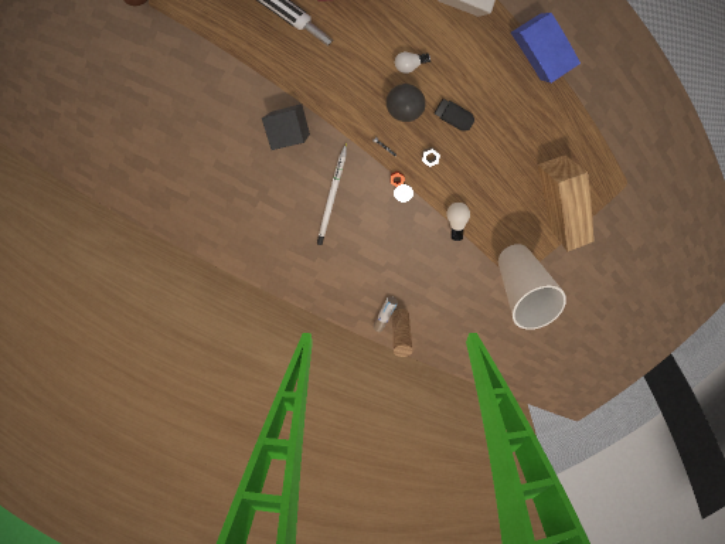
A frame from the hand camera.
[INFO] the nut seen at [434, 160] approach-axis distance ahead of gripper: 301mm.
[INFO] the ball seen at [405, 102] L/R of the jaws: Right.
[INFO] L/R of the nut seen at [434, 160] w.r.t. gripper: Right.
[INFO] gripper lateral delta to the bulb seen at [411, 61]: 41mm to the right.
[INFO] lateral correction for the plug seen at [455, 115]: Right.
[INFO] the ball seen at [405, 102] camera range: 316mm.
